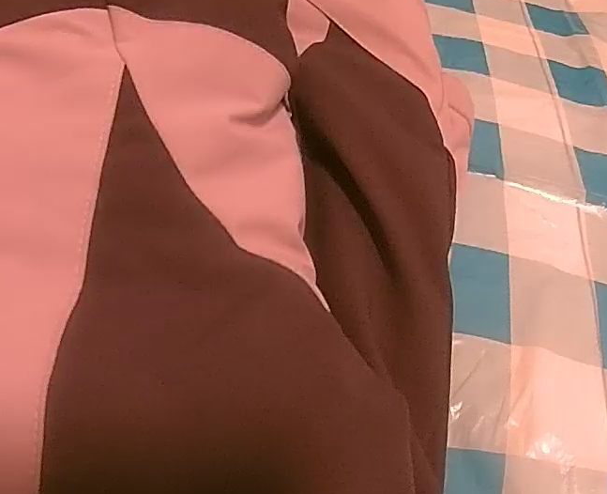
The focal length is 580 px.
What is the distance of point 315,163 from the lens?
212 millimetres

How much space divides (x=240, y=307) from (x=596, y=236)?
277 mm

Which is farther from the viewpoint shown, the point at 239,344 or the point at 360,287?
the point at 360,287

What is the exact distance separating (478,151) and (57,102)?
0.906 ft

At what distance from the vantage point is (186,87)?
179 millimetres

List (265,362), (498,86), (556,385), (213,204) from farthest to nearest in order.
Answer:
(498,86)
(556,385)
(213,204)
(265,362)

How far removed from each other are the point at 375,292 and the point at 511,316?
0.143 meters

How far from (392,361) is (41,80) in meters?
0.142

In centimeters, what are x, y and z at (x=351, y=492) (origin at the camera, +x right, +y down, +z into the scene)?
(1.2, 5.2, 11.8)

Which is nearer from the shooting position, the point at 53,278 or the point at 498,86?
the point at 53,278

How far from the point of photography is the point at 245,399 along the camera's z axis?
0.415ft

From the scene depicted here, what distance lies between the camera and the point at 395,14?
0.920 ft

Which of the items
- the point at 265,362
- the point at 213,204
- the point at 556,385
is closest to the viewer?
the point at 265,362

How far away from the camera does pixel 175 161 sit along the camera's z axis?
0.169 meters

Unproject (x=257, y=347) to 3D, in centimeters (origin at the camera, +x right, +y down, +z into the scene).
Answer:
(-1.1, 2.4, 13.7)

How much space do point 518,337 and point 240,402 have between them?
8.03 inches

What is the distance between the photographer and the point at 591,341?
287 mm

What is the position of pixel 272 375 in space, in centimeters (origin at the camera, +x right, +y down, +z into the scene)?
(-0.7, 2.9, 13.1)

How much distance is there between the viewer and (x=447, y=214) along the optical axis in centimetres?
20.9

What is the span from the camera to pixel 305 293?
154 millimetres

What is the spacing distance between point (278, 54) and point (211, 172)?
0.054 metres

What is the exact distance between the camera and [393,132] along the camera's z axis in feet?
0.729
